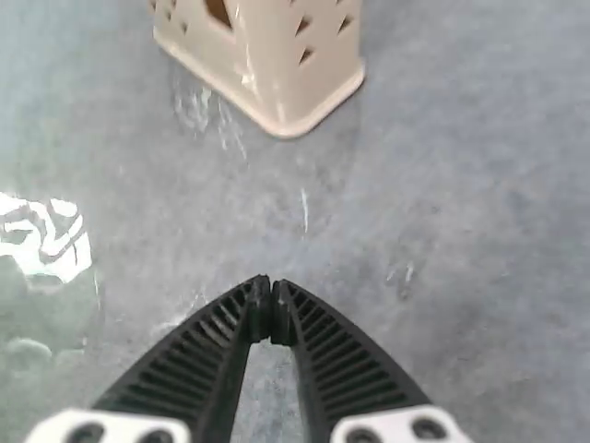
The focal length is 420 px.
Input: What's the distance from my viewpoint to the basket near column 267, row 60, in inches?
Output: 7.9 in.
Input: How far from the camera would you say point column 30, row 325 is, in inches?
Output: 8.1 in.
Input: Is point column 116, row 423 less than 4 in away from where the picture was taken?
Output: Yes.
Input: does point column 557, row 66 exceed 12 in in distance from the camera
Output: No.
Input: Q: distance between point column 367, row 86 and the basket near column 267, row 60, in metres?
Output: 0.070 m.
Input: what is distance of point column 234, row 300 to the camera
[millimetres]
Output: 119 mm.
